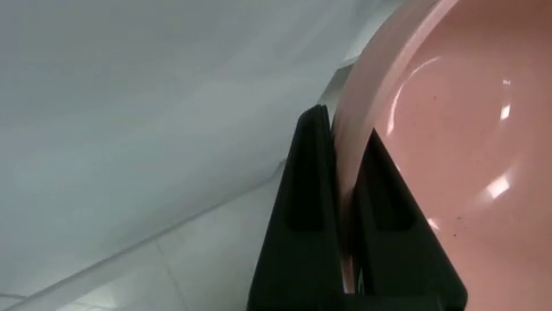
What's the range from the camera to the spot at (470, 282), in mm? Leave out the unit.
141

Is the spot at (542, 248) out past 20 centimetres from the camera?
no

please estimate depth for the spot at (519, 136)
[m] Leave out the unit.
0.14

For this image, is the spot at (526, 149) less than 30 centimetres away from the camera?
yes

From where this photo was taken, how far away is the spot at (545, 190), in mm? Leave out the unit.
143

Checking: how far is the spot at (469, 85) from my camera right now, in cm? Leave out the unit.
14

